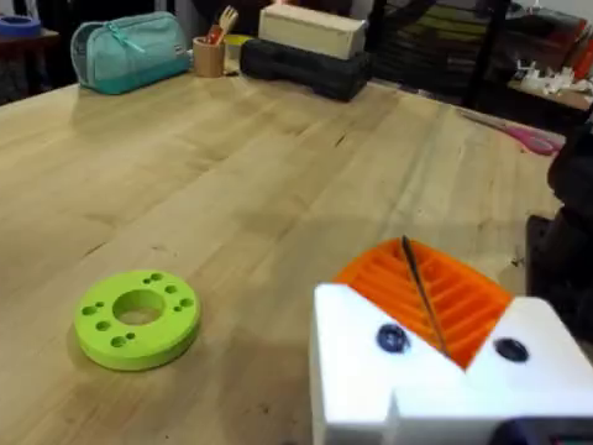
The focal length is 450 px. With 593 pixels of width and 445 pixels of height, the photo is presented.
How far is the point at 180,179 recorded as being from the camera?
54.1 cm

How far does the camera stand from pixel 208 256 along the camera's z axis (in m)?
0.434

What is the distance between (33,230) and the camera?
42.6 centimetres

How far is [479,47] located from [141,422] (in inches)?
66.65

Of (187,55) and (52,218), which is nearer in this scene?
(52,218)

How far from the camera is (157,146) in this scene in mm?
599

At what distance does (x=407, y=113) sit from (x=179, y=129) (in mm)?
440

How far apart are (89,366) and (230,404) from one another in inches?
4.11

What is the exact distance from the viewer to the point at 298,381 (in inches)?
13.13

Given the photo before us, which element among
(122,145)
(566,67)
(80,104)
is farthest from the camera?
(566,67)

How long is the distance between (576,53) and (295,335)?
2.044 metres

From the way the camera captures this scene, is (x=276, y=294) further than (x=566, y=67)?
No

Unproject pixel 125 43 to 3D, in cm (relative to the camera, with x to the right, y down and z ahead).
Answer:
(-27.0, -28.2, 71.2)

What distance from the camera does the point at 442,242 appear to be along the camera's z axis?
51.3 cm

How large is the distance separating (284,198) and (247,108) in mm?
279

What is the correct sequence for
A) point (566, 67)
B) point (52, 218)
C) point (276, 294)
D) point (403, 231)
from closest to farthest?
1. point (276, 294)
2. point (52, 218)
3. point (403, 231)
4. point (566, 67)

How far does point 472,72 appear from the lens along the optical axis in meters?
1.649

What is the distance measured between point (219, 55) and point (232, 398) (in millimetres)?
691

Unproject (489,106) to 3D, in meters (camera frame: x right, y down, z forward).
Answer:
(0.769, -0.459, 1.796)

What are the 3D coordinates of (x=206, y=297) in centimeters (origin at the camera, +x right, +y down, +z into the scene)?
(-7.8, 6.5, 38.9)

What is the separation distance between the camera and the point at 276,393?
32.2cm

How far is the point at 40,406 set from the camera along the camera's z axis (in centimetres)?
28.9
